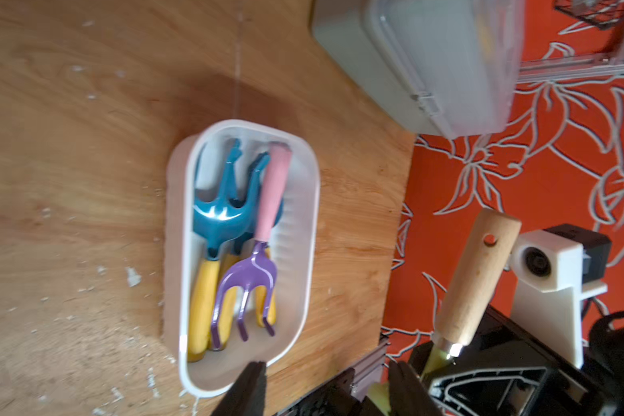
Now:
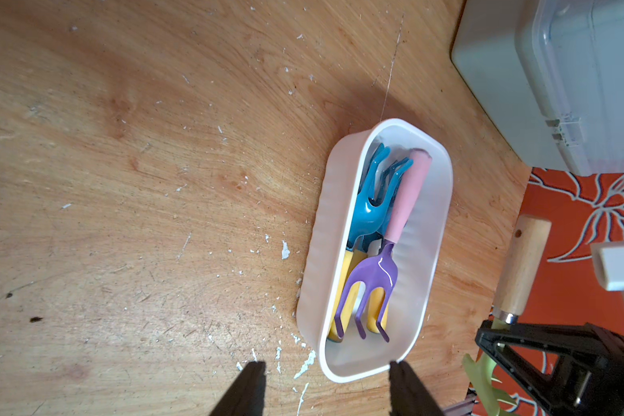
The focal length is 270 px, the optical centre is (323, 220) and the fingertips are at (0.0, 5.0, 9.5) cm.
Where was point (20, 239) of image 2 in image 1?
out of view
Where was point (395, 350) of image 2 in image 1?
[286, 337]
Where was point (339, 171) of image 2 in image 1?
[176, 182]
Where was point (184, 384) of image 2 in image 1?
out of view
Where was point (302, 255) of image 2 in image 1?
[159, 275]
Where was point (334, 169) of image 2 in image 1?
[173, 179]
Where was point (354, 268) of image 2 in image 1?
[225, 275]
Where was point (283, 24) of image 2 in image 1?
[53, 9]
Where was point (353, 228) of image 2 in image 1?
[213, 237]
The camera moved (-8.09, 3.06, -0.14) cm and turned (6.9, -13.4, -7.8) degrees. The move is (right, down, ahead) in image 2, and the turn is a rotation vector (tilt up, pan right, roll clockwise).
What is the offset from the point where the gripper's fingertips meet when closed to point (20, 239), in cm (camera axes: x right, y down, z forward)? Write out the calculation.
Match in image 1: out of view, so can't triangulate
Depth ≈ 16.1 cm
Right of the camera = (x − centre x) × depth ÷ focal length = (20 − 323) × 16.1 ÷ 270 = -18.1 cm
Down from the camera = (y − centre y) × depth ÷ focal length = (239 − 220) × 16.1 ÷ 270 = 1.1 cm
From the fingertips = (right, down, depth) − fingertips = (-18.1, 1.1, 16.1) − (0.0, 5.0, 9.5) = (-18.1, -3.9, 6.6) cm
Would the fingertips close on that exact spot? no
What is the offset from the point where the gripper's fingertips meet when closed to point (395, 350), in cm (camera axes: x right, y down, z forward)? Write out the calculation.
Match in image 1: (286, 337)
Lens distortion: small
Without the rotation = (286, 337) rotated by (-6.9, 13.4, 7.8) degrees = (330, 374)
Parallax in x = 330 − 395 = -65 px
Pixels from centre = 330 − 323 = 7 px
Depth = (focal length × move right − pixels from centre × move ahead) ÷ parallax = (270 × (-8.09) − 7 × (-0.14)) ÷ (-65) = (-2184.3 − (-0.98)) ÷ (-65) = -2183.32 ÷ (-65) = 33.6 cm
Right of the camera ≈ 8.9 cm
Down from the camera ≈ 15.0 cm
From the fingertips = (right, down, depth) − fingertips = (8.9, 15.0, 33.6) − (0.0, 5.0, 9.5) = (8.9, 10.0, 24.1) cm
Would the fingertips close on that exact spot? no
